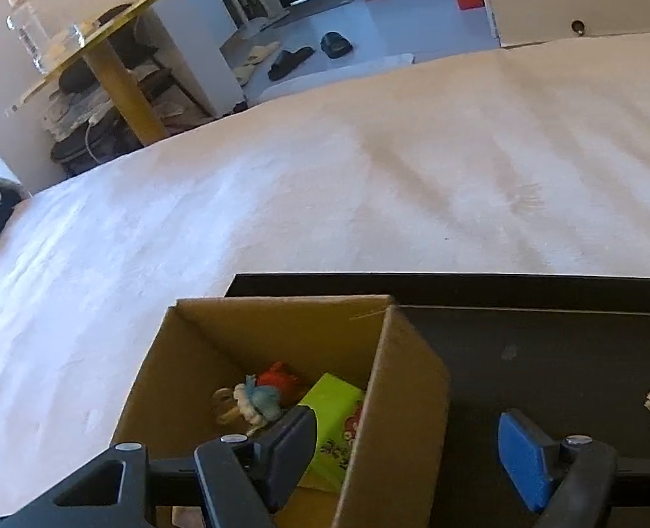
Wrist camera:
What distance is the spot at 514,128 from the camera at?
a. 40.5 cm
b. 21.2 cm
a.
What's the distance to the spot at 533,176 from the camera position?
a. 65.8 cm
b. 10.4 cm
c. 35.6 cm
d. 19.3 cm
c.
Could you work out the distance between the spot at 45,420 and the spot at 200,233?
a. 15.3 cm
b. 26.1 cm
b.
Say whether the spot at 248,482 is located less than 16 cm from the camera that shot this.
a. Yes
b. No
a.
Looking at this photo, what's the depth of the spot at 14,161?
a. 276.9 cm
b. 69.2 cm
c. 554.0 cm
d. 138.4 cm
d.
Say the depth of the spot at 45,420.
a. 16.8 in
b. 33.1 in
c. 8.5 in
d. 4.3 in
a.
